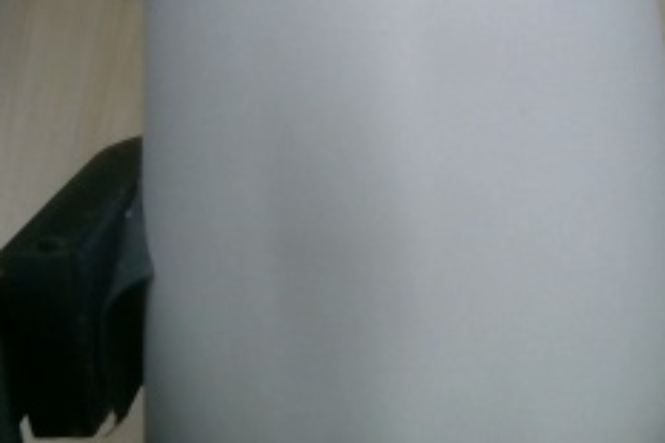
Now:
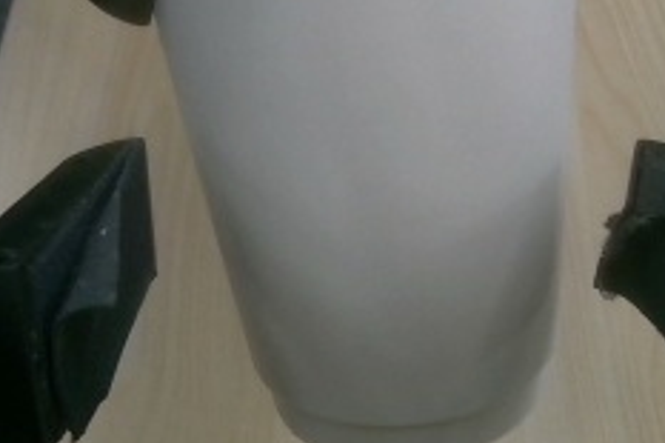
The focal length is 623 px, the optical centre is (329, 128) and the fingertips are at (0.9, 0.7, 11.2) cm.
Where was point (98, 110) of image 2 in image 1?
[78, 114]
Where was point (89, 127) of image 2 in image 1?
[70, 133]
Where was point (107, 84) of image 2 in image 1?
[86, 87]
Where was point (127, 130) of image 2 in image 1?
[104, 132]
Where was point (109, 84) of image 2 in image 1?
[88, 87]
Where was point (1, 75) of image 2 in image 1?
out of view
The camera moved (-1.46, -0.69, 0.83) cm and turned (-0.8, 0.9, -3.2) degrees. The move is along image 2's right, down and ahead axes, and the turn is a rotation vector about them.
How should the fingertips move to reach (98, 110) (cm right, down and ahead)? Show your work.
Same point in image 1: (78, 114)
Lens distortion: small
Without the rotation = (78, 114) rotated by (0.8, -0.9, 3.2) degrees = (68, 91)
Disparity in x = 68 − 98 = -30 px
Pixels from centre = 68 − 329 = -261 px
Depth = (focal length × move right − pixels from centre × move ahead) / disparity = (623 × (-1.46) − (-261) × 0.83) / (-30) = (-909.58 − (-216.63)) / (-30) = -692.95 / (-30) = 23.1 cm
Right of the camera = (x − centre x) × depth / focal length = (98 − 329) × 23.1 / 623 = -8.6 cm
Down from the camera = (y − centre y) × depth / focal length = (110 − 128) × 23.1 / 623 = -0.7 cm
Offset = (right, down, depth) − fingertips = (-8.6, -0.7, 23.1) − (0.9, 0.7, 11.2) = (-9.5, -1.4, 11.9) cm
Between the fingers? no
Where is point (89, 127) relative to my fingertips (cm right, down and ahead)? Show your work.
Same point in image 1: (70, 133)
Lens distortion: small
Without the rotation = (70, 133) rotated by (0.8, -0.9, 3.2) degrees = (59, 109)
Disparity in x = 59 − 89 = -30 px
Pixels from centre = 59 − 329 = -270 px
Depth = (focal length × move right − pixels from centre × move ahead) / disparity = (623 × (-1.46) − (-270) × 0.83) / (-30) = (-909.58 − (-224.1)) / (-30) = -685.48 / (-30) = 22.8 cm
Right of the camera = (x − centre x) × depth / focal length = (89 − 329) × 22.8 / 623 = -8.8 cm
Down from the camera = (y − centre y) × depth / focal length = (127 − 128) × 22.8 / 623 = 0.0 cm
Offset = (right, down, depth) − fingertips = (-8.8, 0.0, 22.8) − (0.9, 0.7, 11.2) = (-9.7, -0.7, 11.6) cm
Between the fingers? no
